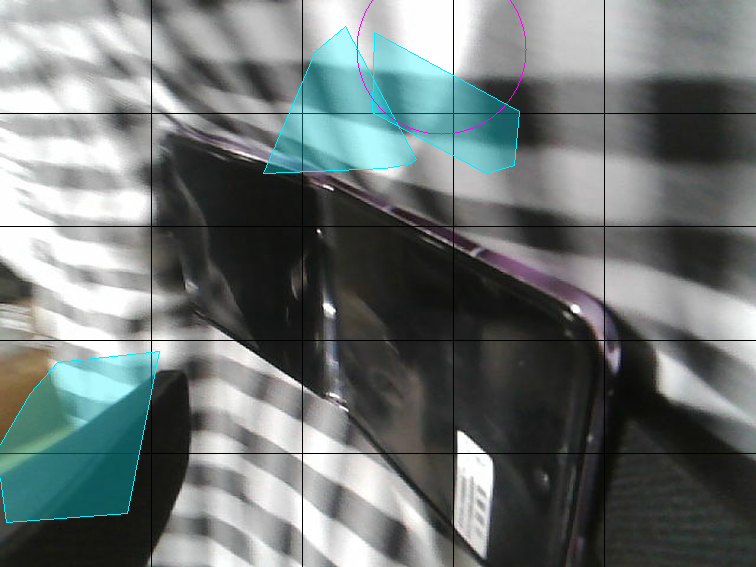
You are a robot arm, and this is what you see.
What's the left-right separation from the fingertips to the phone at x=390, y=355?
It comes to 2 mm to the right.

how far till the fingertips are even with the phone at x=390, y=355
That'd be 8 mm.

